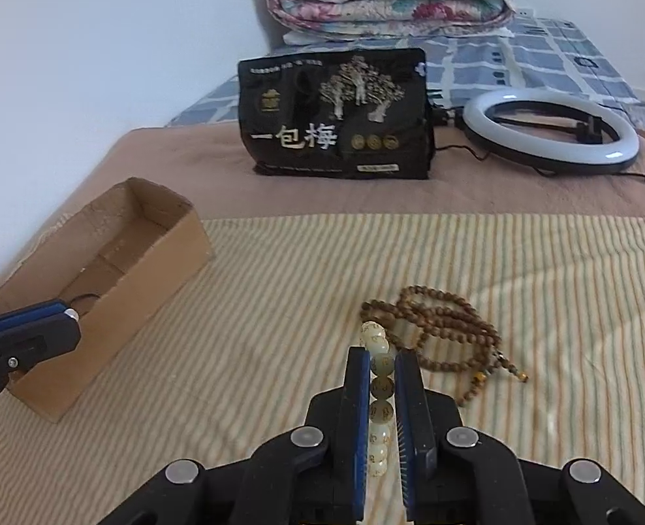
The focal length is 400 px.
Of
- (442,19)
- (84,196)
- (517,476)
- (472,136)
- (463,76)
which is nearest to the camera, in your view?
(517,476)

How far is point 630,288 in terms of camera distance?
26.5cm

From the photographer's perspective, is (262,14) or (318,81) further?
(262,14)

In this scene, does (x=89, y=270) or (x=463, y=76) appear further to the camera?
(x=463, y=76)

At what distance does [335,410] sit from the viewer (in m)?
0.09

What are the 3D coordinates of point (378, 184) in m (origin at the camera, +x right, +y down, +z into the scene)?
(0.064, -0.090, 0.455)

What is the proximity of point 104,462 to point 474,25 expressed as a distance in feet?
3.99

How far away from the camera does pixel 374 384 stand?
4.69 inches

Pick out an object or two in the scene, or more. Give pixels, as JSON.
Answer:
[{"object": "pale bead bracelet", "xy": [380, 386]}]

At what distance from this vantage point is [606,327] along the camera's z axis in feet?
0.82

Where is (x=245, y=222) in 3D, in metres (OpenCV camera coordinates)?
(-0.086, -0.043, 0.440)

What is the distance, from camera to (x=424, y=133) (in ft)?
1.32

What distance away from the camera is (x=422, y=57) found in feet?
1.22

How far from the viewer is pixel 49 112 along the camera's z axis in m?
0.56

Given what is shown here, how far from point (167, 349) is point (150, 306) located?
5.2 centimetres

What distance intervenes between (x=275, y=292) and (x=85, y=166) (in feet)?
1.84

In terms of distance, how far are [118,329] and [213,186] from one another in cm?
25.8

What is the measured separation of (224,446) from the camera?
0.26 m
